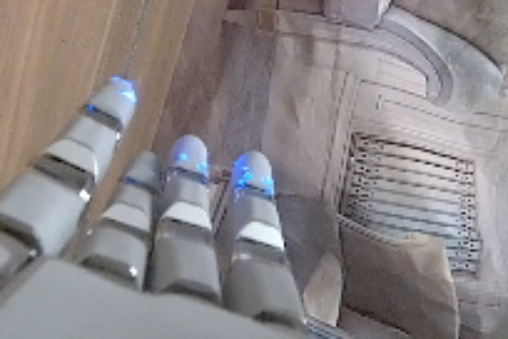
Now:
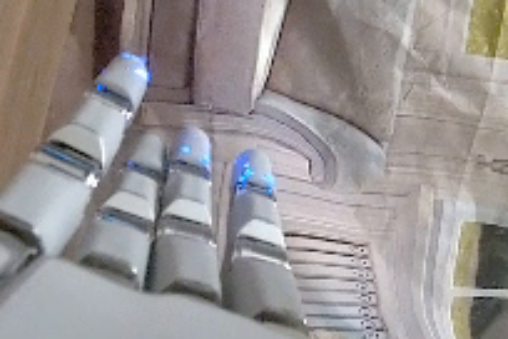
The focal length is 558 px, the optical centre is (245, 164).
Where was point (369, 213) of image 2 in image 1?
[479, 132]
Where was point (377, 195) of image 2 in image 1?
[488, 116]
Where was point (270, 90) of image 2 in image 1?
[395, 6]
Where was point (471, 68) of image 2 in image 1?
out of view
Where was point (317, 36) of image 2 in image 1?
out of view
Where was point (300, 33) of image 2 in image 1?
out of view
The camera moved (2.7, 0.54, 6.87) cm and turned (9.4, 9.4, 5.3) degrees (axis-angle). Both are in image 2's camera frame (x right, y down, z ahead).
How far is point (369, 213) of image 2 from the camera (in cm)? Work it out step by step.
Match in image 1: (479, 132)
Lens distortion: small
Corrected for the turn = (479, 132) rotated by (-9.4, -9.4, -5.3) degrees = (378, 207)
Disparity in x = 378 - 369 = 9 px, too small to triangulate
Depth: about 67.9 cm
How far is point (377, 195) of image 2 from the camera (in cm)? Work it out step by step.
Match in image 1: (488, 116)
Lens distortion: small
Corrected for the turn = (488, 116) rotated by (-9.4, -9.4, -5.3) degrees = (384, 191)
Disparity in x = 384 - 377 = 7 px, too small to triangulate
Depth: about 68.1 cm
